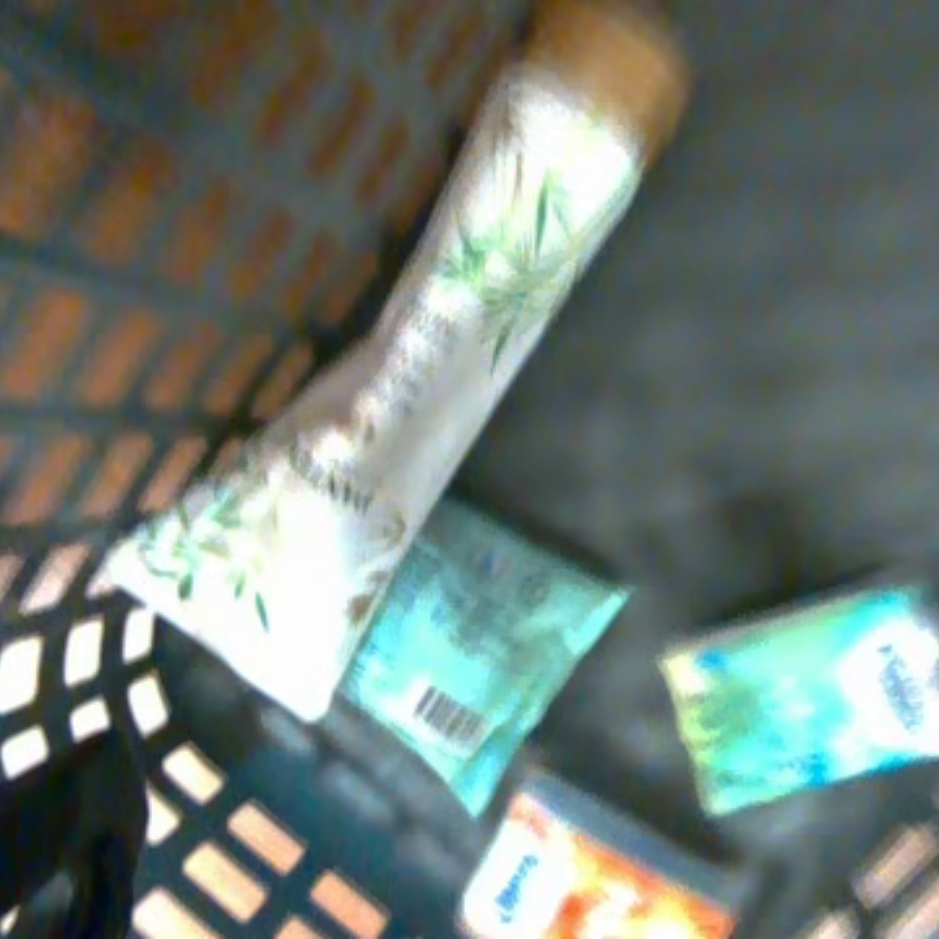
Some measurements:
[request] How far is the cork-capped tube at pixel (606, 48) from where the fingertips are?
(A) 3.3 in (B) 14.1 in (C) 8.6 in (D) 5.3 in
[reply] C
